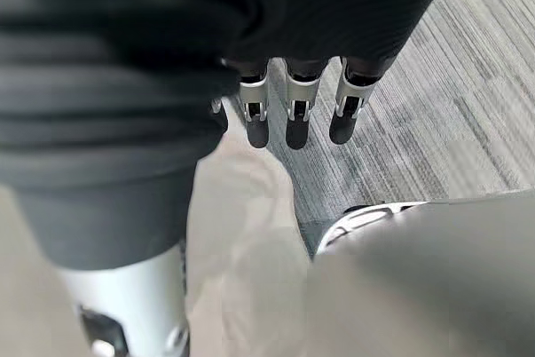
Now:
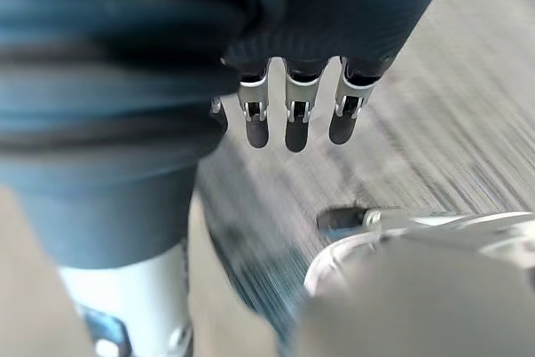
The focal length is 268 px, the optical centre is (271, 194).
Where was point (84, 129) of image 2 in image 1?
on the gripper
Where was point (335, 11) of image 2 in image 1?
on the gripper
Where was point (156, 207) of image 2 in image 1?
on the gripper
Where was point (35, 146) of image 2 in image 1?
on the gripper
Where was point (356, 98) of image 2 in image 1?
on the gripper
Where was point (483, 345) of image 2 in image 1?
out of view
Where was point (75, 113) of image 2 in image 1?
on the gripper
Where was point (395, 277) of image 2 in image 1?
out of view
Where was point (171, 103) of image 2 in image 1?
on the gripper
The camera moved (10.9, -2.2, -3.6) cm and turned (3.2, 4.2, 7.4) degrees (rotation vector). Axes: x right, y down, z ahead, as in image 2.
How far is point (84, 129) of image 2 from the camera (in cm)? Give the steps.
Match in image 1: it moves with the camera, so can't triangulate
Depth by eye ≈ 4.8 cm
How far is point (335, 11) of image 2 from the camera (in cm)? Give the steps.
Match in image 1: it moves with the camera, so can't triangulate
Depth by eye ≈ 6.2 cm
